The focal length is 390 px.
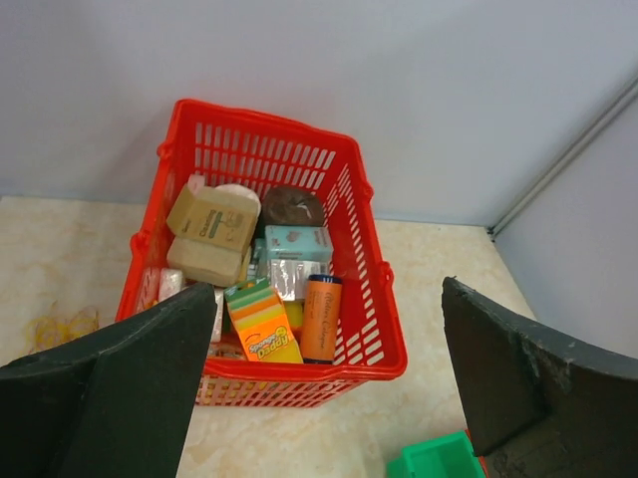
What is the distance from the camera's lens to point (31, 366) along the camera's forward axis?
0.068 metres

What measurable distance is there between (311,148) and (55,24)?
409 mm

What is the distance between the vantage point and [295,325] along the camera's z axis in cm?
60.6

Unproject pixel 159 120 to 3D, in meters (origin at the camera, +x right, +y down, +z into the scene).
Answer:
(-0.279, -0.201, 0.654)

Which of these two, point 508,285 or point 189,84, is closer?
point 189,84

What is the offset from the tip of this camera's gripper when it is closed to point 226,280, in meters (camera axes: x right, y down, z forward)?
(-0.142, 0.040, 0.416)

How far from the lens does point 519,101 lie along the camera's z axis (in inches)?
30.95

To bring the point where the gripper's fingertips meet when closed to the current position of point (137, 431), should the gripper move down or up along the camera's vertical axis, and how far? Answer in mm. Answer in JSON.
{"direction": "down", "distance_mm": 25}

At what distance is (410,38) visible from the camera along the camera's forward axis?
633 mm

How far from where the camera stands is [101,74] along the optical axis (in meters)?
0.575

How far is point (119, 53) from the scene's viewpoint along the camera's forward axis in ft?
1.829

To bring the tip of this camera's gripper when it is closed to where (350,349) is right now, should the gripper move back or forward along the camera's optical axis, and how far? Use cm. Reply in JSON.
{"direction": "forward", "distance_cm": 41.9}

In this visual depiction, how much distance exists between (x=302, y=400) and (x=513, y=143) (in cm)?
72.1

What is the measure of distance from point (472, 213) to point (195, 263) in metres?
0.782

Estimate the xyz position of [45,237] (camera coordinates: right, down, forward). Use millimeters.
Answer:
(-480, -4, 664)

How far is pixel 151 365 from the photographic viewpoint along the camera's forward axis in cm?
9.6

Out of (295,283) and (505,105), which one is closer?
(295,283)

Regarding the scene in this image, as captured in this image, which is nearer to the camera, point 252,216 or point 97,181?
point 252,216

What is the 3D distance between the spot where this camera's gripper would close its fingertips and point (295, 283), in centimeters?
47.9

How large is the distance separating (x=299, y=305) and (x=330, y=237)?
0.146 m

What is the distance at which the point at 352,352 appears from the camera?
57.0cm

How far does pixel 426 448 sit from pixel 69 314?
1.881 ft

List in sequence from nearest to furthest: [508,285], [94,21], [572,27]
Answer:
1. [94,21]
2. [572,27]
3. [508,285]

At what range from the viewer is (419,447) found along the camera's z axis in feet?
1.826

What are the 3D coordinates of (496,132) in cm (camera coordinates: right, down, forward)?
(37.7, -23.3, 84.4)

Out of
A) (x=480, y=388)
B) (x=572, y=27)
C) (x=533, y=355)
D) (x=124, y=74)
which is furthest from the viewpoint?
(x=572, y=27)

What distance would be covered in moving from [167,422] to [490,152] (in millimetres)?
925
